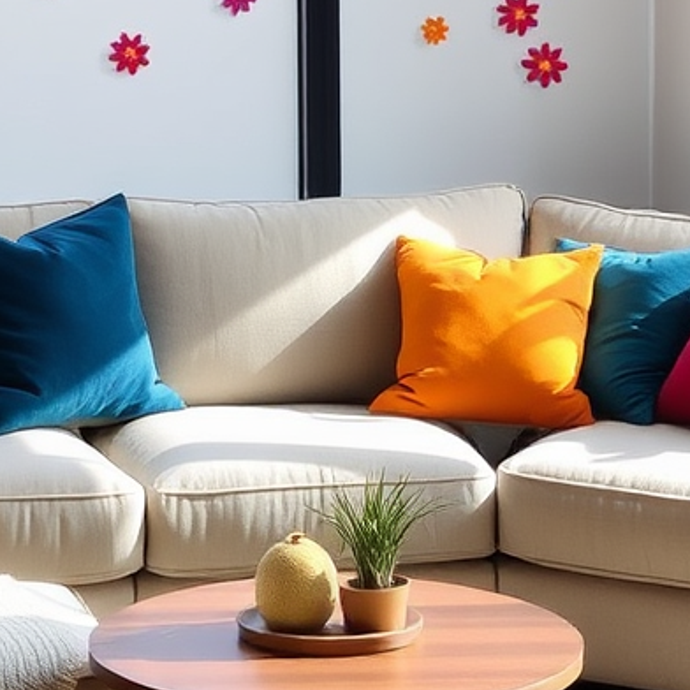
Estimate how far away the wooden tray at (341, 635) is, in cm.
296.1
